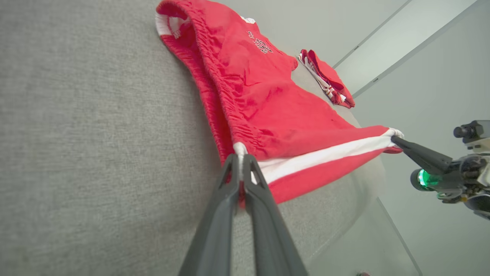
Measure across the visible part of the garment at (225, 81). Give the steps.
True size ~ 24.9 cm
Endpoints: (157, 29), (346, 173)
Size in pixels = sqrt((346 - 157)**2 + (173 - 29)**2) = 238 px
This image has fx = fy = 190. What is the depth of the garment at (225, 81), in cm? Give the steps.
Distance from the camera = focal length * true size / size in pixels = 190 * 24.9 / 238 = 19.9 cm
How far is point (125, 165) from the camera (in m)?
0.108
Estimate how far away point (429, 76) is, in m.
0.958
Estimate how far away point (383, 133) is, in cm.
28.6
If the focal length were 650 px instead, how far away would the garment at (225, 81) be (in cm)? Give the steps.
Distance from the camera = focal length * true size / size in pixels = 650 * 24.9 / 238 = 68.0 cm
